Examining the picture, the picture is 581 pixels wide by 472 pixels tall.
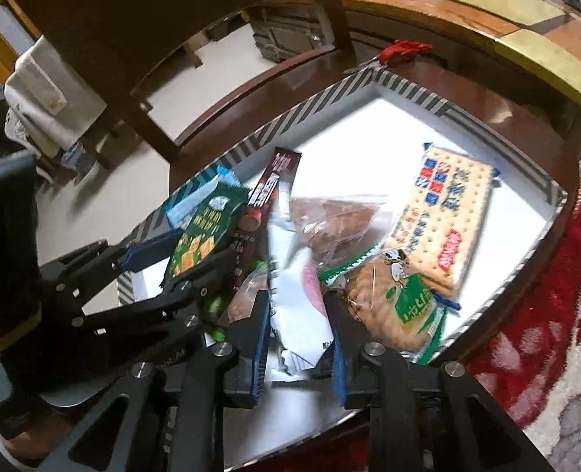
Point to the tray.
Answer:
[555, 204]

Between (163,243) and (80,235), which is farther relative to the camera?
(80,235)

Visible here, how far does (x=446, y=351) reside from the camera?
13.4 cm

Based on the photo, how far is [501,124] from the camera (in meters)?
0.186

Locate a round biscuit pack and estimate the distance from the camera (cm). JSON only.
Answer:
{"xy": [394, 300], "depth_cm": 12.3}

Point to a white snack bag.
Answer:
(295,309)

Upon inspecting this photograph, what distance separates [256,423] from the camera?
0.150m

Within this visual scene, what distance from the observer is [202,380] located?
65 millimetres

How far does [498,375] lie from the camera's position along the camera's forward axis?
0.396 feet

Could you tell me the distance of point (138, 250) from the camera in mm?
162

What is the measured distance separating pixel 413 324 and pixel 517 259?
10.2 cm

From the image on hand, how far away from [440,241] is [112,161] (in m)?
1.769

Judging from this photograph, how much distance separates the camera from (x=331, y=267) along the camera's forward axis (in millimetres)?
156

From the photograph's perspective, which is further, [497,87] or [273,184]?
[497,87]

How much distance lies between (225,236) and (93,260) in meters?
0.095

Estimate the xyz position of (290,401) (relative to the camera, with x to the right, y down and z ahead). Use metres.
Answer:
(-0.001, 0.108, 0.152)

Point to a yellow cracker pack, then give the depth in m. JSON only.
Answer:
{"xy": [446, 222], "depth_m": 0.150}

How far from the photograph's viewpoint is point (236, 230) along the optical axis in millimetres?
177

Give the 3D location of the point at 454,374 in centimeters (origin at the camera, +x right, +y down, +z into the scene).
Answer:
(5.0, 4.2, 6.2)

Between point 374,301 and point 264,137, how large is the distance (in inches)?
7.09
